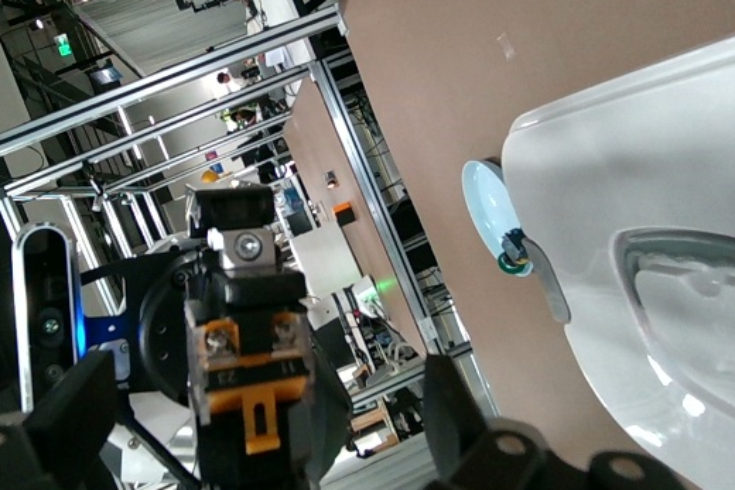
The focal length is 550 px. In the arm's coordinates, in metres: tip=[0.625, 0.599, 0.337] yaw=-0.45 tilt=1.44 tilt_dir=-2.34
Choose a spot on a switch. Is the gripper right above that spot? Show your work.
Switch: pixel (252, 373)
Where the gripper would land: (274, 367)
Error right in the image: about -0.001 m
Error up in the image: about 0.005 m
Image right, in the arm's axes = (cos(yaw), sin(yaw)) = (cos(-0.45), sin(-0.45)) = (0.900, -0.435)
Image up, in the arm's axes = (-sin(yaw), cos(yaw)) = (0.435, 0.900)
Move = error right * image right + error up * image up = -0.001 * (0.900, -0.435) + 0.005 * (0.435, 0.900) = (0.001, 0.005) m
Goal = tip + move = (0.625, 0.599) + (0.001, 0.005) = (0.626, 0.604) m
Distance to move = sqrt(0.001^2 + 0.005^2) = 0.005 m
Lined up (within 0.02 m)? 0.005 < 0.02, so yes
